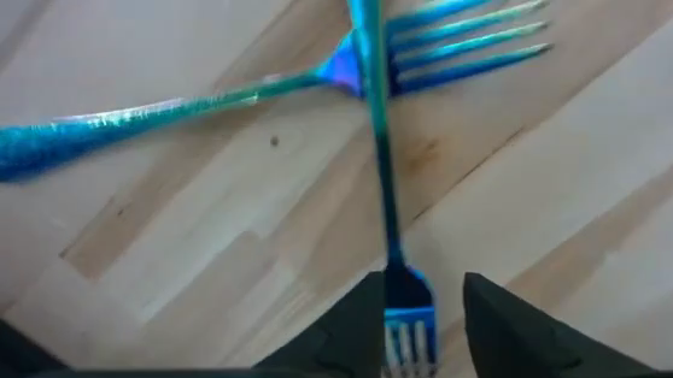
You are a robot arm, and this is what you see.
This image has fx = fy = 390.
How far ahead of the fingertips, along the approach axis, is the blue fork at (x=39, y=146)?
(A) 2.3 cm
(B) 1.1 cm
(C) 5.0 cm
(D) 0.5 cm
C
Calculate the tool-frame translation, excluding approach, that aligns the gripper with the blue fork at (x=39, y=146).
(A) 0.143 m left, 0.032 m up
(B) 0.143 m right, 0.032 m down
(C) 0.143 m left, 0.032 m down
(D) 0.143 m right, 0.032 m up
A
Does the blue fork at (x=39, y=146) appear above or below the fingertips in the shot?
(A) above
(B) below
A
